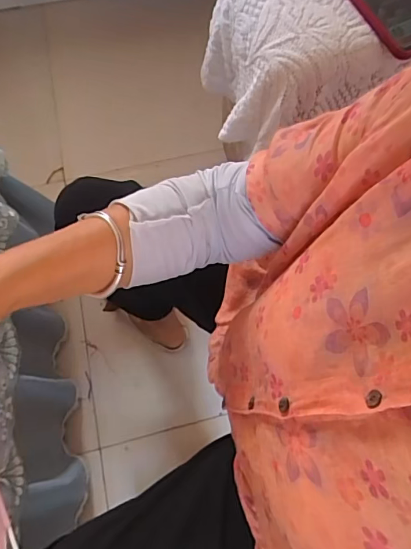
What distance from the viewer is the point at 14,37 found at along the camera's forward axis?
1.350 m

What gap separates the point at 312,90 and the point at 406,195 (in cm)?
36.6

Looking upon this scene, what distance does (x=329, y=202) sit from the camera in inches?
10.82

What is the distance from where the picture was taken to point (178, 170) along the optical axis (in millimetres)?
1098

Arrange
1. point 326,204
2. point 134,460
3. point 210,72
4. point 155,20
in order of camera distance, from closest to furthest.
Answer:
point 326,204
point 210,72
point 134,460
point 155,20

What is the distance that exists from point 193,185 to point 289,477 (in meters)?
0.226

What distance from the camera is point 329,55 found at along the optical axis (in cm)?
50.4

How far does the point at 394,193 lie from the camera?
0.231 m

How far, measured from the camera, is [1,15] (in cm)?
128.4

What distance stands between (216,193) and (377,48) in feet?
1.052

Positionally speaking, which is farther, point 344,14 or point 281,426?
point 344,14

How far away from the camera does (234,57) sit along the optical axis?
2.028 feet

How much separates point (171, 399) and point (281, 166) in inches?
28.16

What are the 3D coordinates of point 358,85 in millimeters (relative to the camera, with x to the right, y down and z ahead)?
(198, -244, 548)

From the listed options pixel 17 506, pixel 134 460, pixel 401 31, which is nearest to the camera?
pixel 401 31

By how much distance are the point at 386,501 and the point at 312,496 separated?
0.050m

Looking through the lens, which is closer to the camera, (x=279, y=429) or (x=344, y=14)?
(x=279, y=429)

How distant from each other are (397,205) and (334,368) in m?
0.103

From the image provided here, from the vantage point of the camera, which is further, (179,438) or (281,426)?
(179,438)

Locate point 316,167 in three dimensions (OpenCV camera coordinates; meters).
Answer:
(0.073, -0.070, 0.285)

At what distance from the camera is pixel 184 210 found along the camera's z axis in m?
0.357

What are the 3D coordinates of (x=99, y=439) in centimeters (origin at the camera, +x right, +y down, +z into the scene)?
(-20.3, 31.6, 90.9)

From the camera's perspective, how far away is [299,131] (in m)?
0.319
